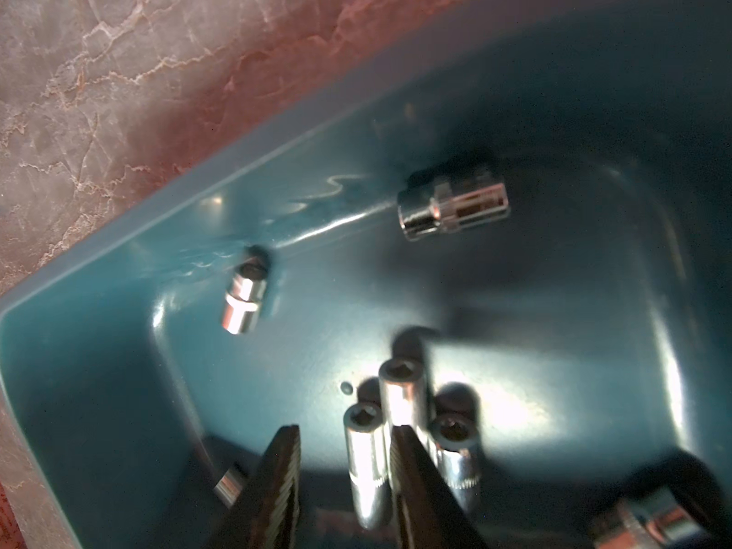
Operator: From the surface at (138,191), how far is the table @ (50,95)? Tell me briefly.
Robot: Around 2.9 inches, point to point.
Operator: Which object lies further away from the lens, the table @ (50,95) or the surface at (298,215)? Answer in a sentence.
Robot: That's the table @ (50,95).
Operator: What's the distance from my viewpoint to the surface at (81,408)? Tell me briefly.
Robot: 5.3 inches or so.
